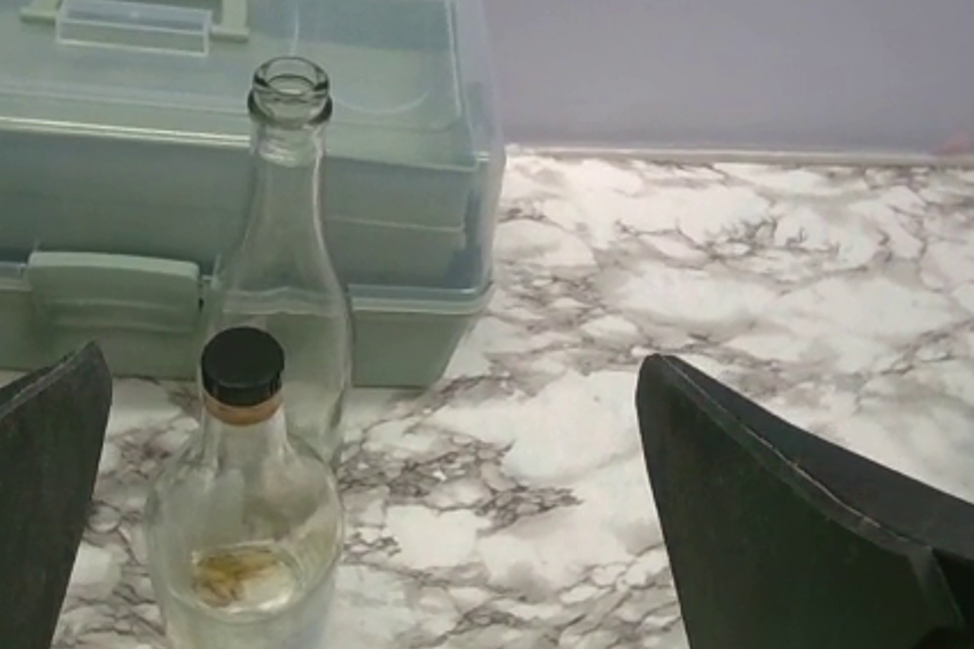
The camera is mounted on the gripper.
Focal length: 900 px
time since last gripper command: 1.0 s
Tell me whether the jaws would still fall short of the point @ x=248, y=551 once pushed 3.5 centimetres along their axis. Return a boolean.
true
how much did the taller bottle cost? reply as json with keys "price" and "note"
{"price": null, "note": "can't tell the price from a photo"}
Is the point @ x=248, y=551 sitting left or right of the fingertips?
left
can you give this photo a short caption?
a robot gripper reaches over a marbled surface toward some glassware and a plastic case.
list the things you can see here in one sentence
there are two clear glass bottles, a pale green plastic case with a see-through lid, a marble-patterned surface and two dark gripper fingers.
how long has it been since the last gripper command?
it's been 1.0 s since the last gripper command.
